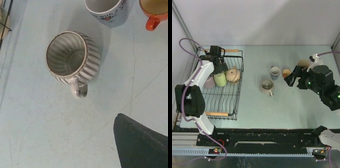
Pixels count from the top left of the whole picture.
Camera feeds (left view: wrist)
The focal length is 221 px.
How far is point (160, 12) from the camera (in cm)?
37.8
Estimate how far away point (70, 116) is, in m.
0.461
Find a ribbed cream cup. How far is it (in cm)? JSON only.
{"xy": [73, 58], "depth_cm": 47.0}
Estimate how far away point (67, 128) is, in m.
0.460
